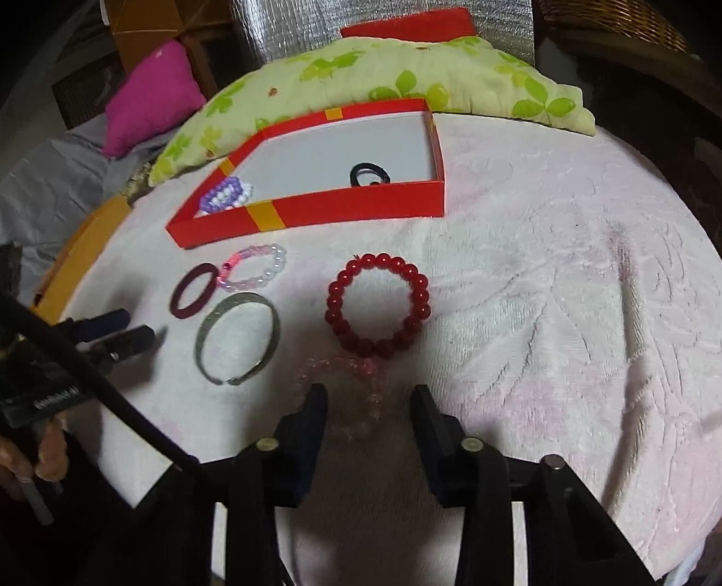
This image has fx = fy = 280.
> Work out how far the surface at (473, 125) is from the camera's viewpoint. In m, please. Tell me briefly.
The surface at (473, 125) is at a depth of 0.325 m.
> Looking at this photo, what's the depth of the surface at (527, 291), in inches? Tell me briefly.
The z-distance from the camera to the surface at (527, 291) is 5.7 in.
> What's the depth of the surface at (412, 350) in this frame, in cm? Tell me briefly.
The distance between the lens and the surface at (412, 350) is 13.5 cm.
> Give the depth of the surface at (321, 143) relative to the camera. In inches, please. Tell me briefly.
The estimated depth of the surface at (321, 143) from the camera is 13.1 in.
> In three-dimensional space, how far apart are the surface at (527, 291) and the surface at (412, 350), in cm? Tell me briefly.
Measured point to point, the surface at (527, 291) and the surface at (412, 350) are 7.8 cm apart.
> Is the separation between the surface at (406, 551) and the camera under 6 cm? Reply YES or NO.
NO
